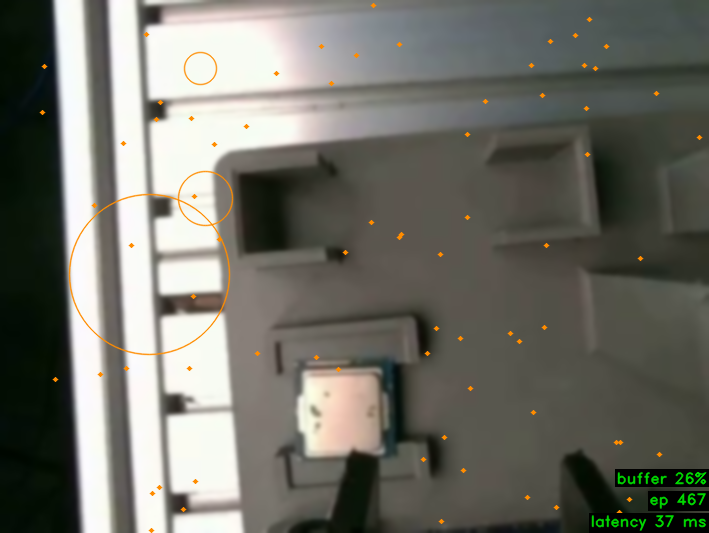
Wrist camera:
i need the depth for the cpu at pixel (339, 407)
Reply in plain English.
The camera is 26.0 cm from the cpu at pixel (339, 407).
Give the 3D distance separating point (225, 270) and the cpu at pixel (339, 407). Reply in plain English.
About 7.0 cm apart.
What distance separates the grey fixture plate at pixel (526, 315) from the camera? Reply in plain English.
About 26.6 cm from the camera.
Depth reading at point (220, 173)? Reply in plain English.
The camera is 24.3 cm from point (220, 173).
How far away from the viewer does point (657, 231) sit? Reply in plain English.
That's 26.0 cm.
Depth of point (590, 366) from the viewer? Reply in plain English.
Maybe 26.4 cm.
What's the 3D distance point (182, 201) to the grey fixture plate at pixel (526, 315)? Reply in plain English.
My estimate is 14.7 cm.
